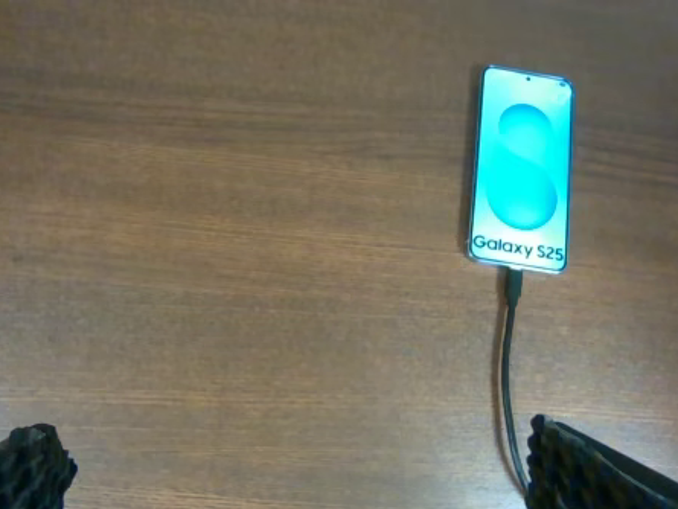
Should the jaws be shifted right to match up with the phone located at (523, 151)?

Yes.

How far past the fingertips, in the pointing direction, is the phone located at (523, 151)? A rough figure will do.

11 in.

